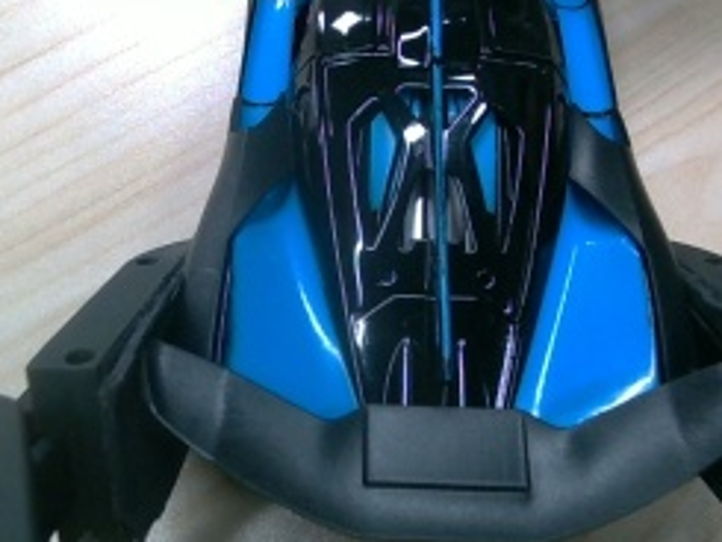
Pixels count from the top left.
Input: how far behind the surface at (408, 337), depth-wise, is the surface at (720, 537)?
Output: 0.026 m.
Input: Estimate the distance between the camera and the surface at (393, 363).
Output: 0.068 m.
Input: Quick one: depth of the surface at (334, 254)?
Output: 0.074 m.
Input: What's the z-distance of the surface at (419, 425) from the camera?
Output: 0.062 m.
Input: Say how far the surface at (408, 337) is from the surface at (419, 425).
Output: 0.010 m.
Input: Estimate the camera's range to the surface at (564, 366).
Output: 0.069 m.
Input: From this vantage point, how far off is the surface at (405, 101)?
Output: 0.077 m.
